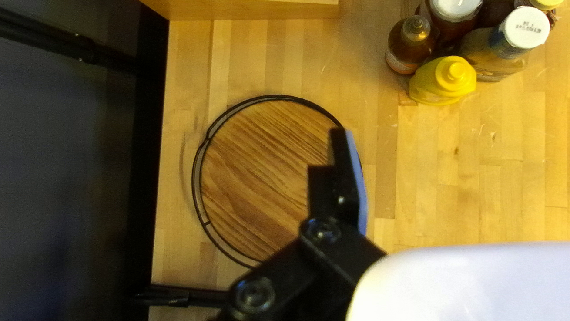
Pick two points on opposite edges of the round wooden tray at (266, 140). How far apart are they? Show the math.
Physical span ≈ 24.1 cm
Edges: (224, 252), (287, 96)
Span in pixels = √((287 - 224)² + (252 - 96)²) = 168 px
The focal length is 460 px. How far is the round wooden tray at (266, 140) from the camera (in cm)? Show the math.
Distance from the camera = focal length × physical span / span in pixels = 460 × 24.1 / 168 = 66.0 cm
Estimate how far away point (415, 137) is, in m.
0.649
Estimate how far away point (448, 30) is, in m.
0.538
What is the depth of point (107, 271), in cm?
82.8
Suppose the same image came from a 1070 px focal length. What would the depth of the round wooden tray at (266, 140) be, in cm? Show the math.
Distance from the camera = focal length × physical span / span in pixels = 1070 × 24.1 / 168 = 153.5 cm
